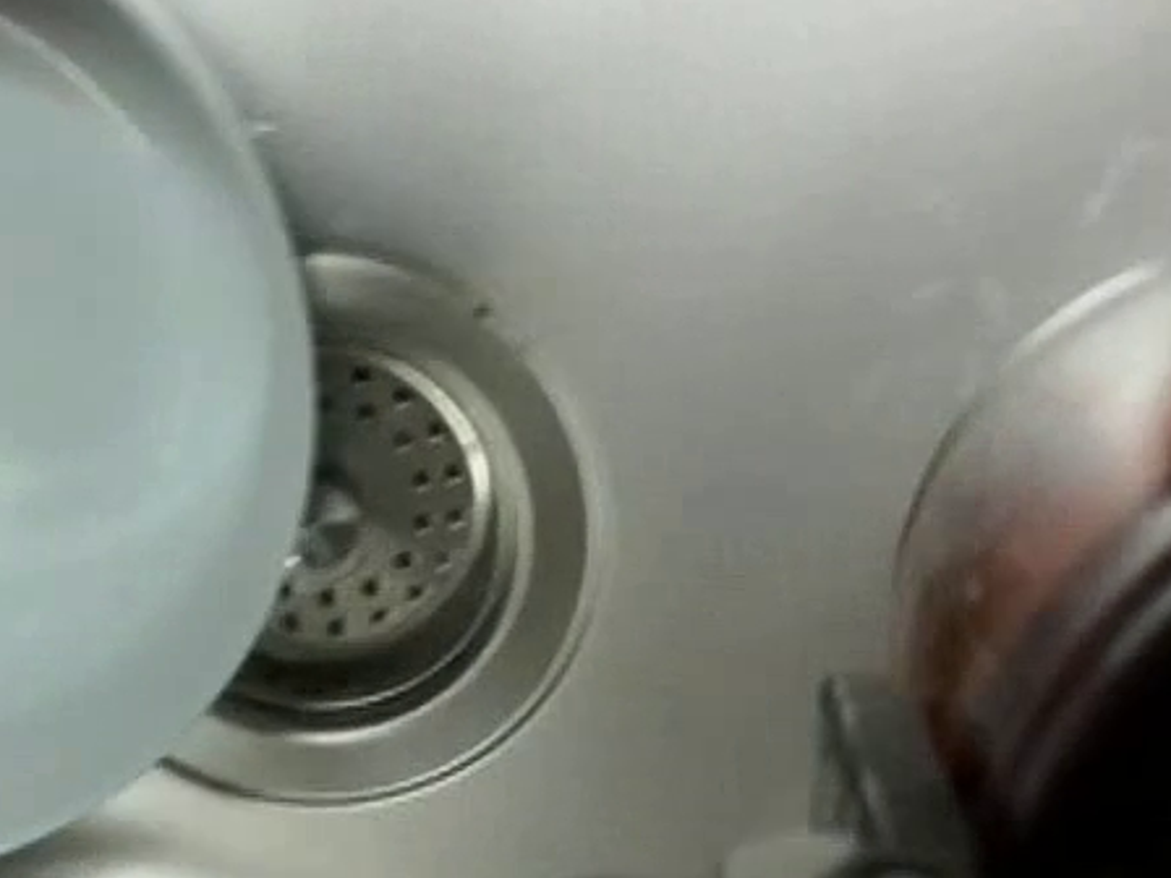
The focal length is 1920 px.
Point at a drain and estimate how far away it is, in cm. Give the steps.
Location: (422, 615)
Endpoints: (348, 798), (480, 306)
Span in pixels = sqrt((480 - 348)**2 + (798 - 306)**2) = 509 px
Actual span ~ 10.9 cm
Depth = focal length * actual span / span in pixels = 1920 * 10.9 / 509 = 41.1 cm
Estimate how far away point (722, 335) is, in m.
0.377
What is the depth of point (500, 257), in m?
0.373
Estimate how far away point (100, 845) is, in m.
0.415
